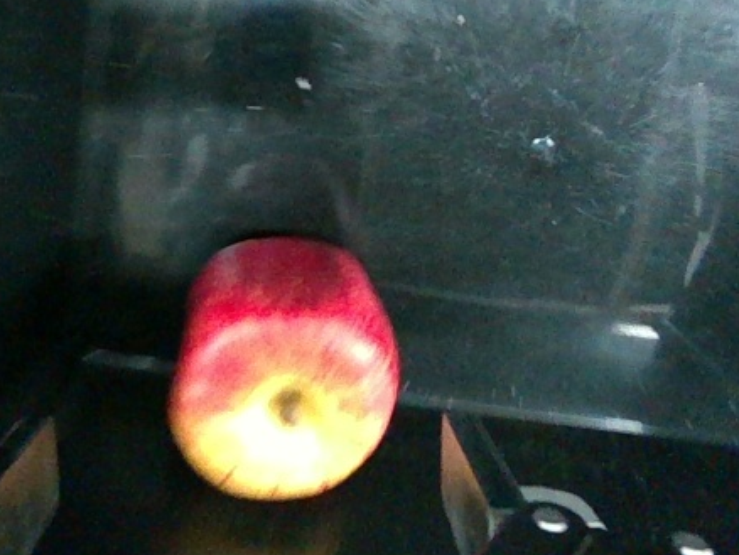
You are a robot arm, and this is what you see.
lateral offset of the apple at (285, 378) from the gripper fingers (meters)?
0.008 to the right

Up or down, and how much, to bring the fingers in line with the apple at (285, 378) in the wrist camera picture (meters)?
0.005 up

What distance along the pointing axis separates the jaws from the apple at (285, 378) (meters)? Leave out the unit.
0.020

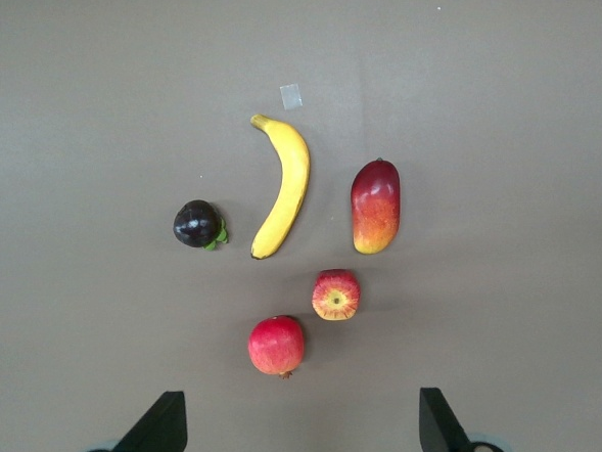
lateral offset of the banana from the gripper fingers (meters)?
0.045 to the left

Up or down, and how much, to bring the fingers in line with the banana in the wrist camera picture (meters)?
0.169 up

What distance along the pointing axis separates the jaws from the uniformly red fruit at (276, 344) (meters)? Leave out the unit.
0.354

